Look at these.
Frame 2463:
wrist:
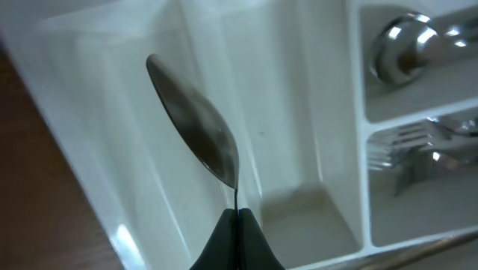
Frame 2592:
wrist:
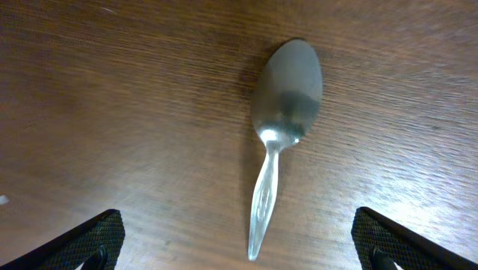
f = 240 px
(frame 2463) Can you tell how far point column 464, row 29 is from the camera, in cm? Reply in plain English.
The distance from the camera to point column 464, row 29 comes out to 17 centimeters.

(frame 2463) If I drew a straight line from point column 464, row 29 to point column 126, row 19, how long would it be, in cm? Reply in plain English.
A string stretched from point column 464, row 29 to point column 126, row 19 would measure 23 centimeters.

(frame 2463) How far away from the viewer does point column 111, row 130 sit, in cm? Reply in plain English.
Relative to the camera, point column 111, row 130 sits at a depth of 17 centimeters.

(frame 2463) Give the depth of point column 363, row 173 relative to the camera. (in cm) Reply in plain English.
The picture puts point column 363, row 173 at a depth of 16 centimeters.

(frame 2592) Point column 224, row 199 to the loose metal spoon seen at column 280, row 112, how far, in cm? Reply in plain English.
The vector from point column 224, row 199 to the loose metal spoon seen at column 280, row 112 has a length of 7 centimeters.

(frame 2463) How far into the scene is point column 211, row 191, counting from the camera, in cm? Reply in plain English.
Along the camera's viewing axis, point column 211, row 191 is 21 centimeters out.

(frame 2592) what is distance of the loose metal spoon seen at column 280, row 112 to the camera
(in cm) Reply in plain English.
Relative to the camera, the loose metal spoon seen at column 280, row 112 sits at a depth of 10 centimeters.

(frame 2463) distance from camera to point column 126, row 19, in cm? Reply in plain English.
The camera depth at point column 126, row 19 is 14 centimeters.

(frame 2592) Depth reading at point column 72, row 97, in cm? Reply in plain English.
By my estimate, point column 72, row 97 is 12 centimeters from the camera.

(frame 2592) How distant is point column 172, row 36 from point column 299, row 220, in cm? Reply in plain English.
Straight-line distance, point column 299, row 220 to point column 172, row 36: 12 centimeters.

